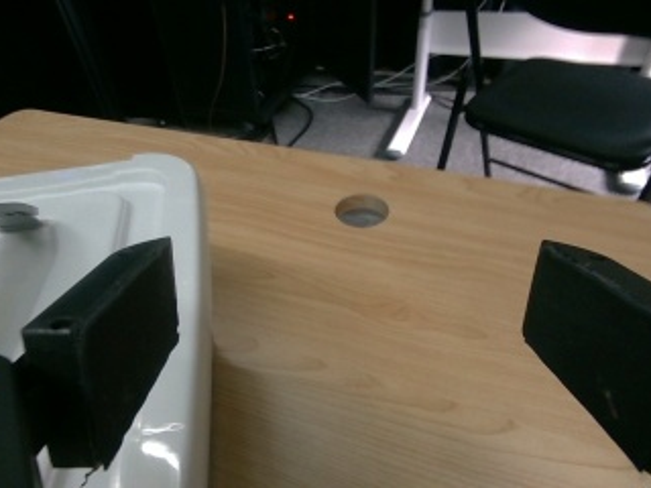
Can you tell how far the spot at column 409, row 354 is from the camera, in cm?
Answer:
Around 30 cm.
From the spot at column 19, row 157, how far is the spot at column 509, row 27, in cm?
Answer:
I'd say 171 cm.
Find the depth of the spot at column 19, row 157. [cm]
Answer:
52 cm.
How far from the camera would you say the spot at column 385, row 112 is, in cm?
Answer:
It's roughly 189 cm from the lens.
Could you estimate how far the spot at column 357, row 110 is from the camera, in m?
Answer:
About 1.92 m from the camera.
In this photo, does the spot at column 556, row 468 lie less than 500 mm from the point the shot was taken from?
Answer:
yes
